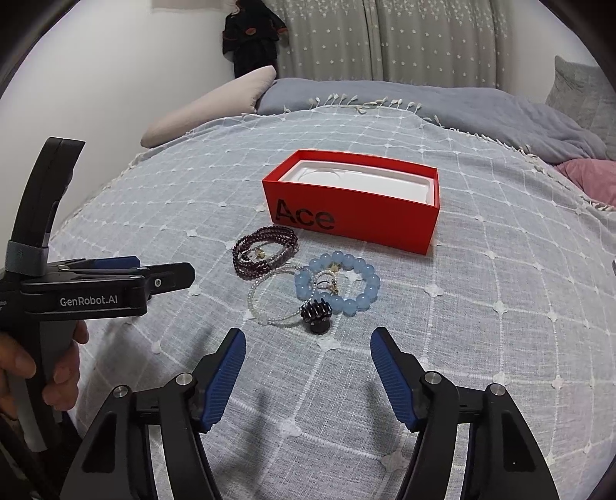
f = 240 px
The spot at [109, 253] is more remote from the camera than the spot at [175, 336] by 111 millimeters.
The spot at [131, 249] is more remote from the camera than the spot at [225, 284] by 66 millimeters.
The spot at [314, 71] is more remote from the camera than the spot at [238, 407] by 1540 millimeters.
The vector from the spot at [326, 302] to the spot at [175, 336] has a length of 139 millimeters.
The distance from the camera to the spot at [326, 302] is 195 millimeters.
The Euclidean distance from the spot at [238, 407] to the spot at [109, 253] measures 350 millimeters.
